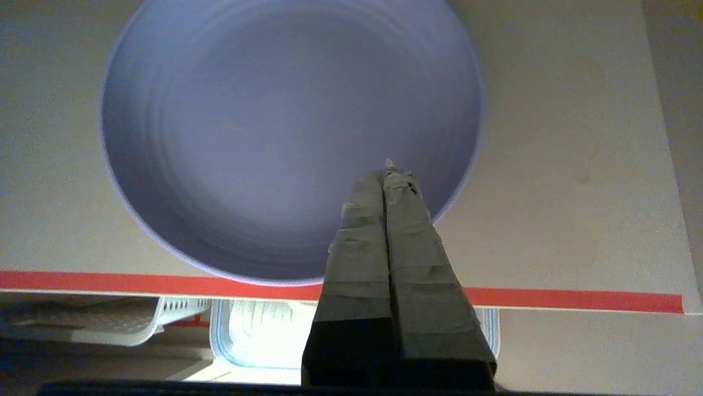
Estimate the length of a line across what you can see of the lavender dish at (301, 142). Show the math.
Physical span: about 19.0 cm
Endpoints: (101, 142), (478, 142)
Span in the image = 478 - 101 = 377 px
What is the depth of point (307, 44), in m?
0.226
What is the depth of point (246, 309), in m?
0.376
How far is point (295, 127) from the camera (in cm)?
21.1
